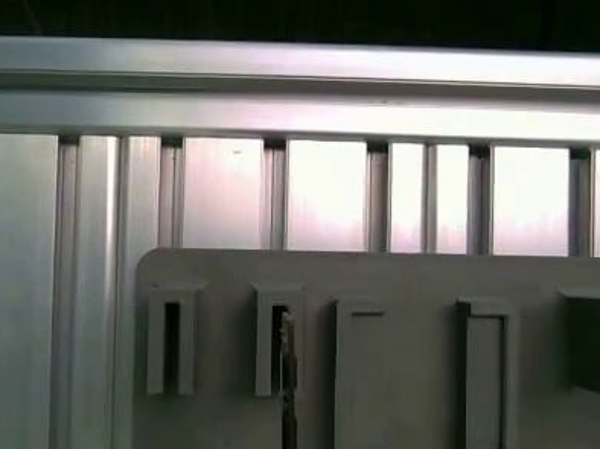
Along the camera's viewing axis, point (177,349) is 200 mm out.
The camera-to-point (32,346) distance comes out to 217 mm.
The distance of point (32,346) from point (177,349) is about 62 mm.
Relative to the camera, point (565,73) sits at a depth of 246 mm.
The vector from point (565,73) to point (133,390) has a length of 205 mm.
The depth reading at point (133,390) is 215 mm.
